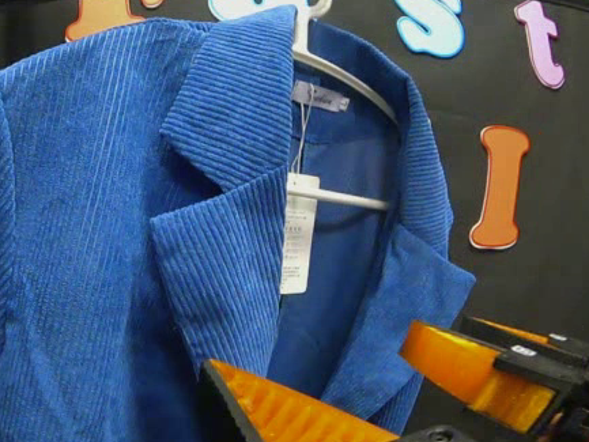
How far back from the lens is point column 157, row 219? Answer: 20.1 cm
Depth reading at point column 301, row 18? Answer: 26.7 cm
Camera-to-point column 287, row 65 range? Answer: 21.7 cm
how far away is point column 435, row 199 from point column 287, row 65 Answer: 16.8 cm
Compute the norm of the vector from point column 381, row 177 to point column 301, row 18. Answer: 14.4 cm
